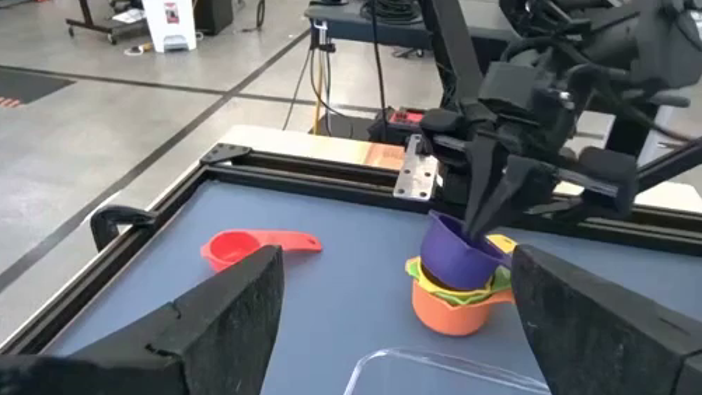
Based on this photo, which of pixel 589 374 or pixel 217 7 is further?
pixel 217 7

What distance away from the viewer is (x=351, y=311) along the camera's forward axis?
0.470 meters

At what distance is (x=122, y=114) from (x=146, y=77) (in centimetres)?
62.5

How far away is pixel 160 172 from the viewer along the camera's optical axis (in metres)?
2.256

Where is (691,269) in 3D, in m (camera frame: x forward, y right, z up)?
(0.526, 0.402, -0.085)

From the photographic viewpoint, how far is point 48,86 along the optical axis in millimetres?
3158

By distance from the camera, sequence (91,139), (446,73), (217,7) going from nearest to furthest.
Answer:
(446,73) → (91,139) → (217,7)

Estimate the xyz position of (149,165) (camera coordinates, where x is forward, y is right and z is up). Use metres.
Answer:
(2.320, -1.026, 0.161)

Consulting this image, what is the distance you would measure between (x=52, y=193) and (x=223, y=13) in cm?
287.1

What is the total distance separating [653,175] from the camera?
1.669 ft

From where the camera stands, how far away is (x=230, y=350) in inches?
2.94

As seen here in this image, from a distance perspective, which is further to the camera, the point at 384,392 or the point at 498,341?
the point at 498,341

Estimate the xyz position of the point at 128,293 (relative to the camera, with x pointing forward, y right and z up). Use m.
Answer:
(0.486, -0.236, -0.102)

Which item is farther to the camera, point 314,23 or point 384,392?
point 314,23

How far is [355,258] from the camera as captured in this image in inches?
21.18

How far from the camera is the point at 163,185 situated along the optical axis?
2.159 meters

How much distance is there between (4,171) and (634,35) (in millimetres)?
2729

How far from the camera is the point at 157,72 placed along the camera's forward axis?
341.3 centimetres

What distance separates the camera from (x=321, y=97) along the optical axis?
4.387ft

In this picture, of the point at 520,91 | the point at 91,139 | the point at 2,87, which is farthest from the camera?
the point at 2,87

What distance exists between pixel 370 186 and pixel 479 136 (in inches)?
10.78

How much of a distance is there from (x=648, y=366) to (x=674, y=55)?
34.3cm

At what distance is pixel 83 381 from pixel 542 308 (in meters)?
0.081
